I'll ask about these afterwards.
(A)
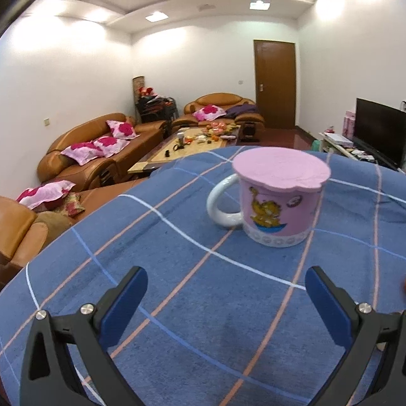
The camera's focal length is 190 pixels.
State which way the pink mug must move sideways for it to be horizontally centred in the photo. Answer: left
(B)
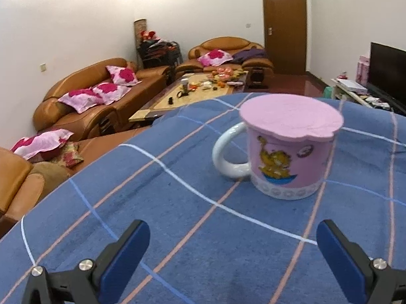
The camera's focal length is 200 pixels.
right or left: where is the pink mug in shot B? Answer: right
